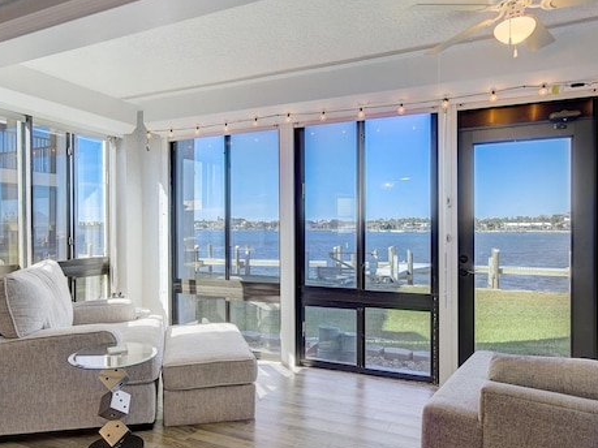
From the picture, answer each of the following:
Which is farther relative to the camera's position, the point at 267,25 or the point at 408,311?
the point at 408,311

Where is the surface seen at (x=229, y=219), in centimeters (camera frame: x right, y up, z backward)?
(-74, 5, -442)

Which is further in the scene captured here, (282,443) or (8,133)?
(8,133)

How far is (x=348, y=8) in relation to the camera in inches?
98.2

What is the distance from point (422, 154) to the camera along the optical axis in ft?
12.4

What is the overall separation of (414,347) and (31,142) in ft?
12.8

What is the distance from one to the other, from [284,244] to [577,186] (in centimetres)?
241

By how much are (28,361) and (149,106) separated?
9.16 feet

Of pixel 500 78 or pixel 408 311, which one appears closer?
pixel 500 78

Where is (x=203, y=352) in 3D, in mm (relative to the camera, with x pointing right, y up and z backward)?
(-667, -895, -2885)

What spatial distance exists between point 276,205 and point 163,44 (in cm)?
183

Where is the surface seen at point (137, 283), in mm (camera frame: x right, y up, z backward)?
(-1822, -668, -4609)

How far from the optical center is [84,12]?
175 centimetres

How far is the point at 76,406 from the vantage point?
2507 mm

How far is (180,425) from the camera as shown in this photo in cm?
272

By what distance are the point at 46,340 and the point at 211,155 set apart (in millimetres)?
2576

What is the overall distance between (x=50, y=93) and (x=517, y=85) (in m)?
3.68

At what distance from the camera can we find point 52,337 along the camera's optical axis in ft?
8.07

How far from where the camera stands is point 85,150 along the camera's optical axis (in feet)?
14.0

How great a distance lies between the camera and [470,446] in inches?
61.8

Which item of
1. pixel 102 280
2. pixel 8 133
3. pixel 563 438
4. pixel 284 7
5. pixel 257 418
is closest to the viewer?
pixel 563 438

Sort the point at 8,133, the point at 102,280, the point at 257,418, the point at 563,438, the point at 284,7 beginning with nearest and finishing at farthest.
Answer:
the point at 563,438
the point at 284,7
the point at 257,418
the point at 8,133
the point at 102,280

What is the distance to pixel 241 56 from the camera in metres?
3.18
